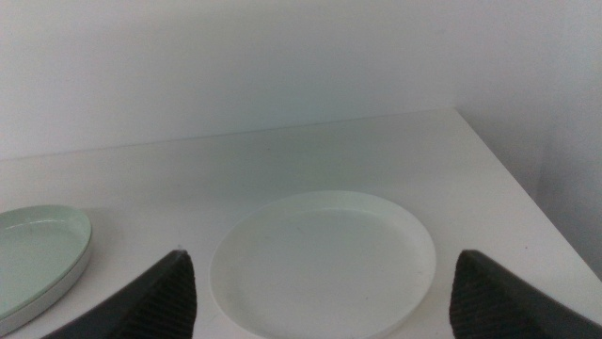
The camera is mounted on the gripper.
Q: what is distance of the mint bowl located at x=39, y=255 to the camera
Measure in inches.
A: I'd say 16.9 inches.
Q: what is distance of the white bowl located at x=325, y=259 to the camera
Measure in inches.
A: I'd say 14.6 inches.
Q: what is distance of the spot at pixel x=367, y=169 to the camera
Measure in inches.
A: I'd say 19.9 inches.
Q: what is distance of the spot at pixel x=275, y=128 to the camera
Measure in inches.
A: I'd say 25.5 inches.
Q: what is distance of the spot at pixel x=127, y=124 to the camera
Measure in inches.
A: I'd say 25.7 inches.
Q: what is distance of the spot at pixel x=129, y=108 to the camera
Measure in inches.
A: I'd say 25.2 inches.
